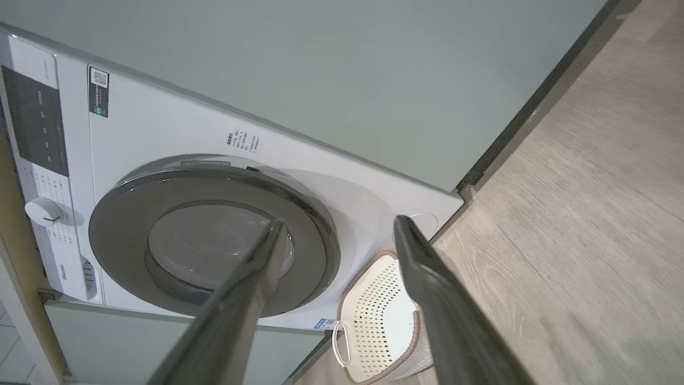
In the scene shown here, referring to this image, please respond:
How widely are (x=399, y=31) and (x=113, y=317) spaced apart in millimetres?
899

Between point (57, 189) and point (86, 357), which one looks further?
point (86, 357)

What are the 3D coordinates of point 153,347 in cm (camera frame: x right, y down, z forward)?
(-54.8, 46.1, 75.3)

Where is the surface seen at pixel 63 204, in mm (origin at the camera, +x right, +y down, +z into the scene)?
(-487, 21, 443)

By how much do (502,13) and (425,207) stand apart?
1.199 feet

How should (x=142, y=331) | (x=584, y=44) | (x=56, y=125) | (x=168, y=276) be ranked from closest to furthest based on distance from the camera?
(x=56, y=125) < (x=584, y=44) < (x=168, y=276) < (x=142, y=331)

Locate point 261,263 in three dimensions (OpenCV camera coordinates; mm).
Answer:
(-25, 23, 83)

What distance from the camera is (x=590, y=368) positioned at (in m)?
0.340

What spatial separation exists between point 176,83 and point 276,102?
135 millimetres

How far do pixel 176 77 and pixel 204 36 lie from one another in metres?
0.068

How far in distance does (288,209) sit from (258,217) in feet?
0.275

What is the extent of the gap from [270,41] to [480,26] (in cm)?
30.4

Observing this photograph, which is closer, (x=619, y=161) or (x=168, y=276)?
(x=619, y=161)

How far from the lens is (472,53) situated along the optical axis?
39.4cm

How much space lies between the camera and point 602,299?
354 mm

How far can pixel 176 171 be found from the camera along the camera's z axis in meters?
0.401

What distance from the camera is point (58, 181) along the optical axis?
1.364 feet

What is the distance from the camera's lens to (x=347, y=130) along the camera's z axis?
0.435 m

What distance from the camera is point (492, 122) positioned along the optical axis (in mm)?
473

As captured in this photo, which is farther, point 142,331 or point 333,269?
point 142,331

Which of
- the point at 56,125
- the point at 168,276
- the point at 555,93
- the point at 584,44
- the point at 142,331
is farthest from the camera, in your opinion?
the point at 142,331

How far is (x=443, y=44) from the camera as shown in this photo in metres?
0.381

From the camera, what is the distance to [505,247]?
1.659ft
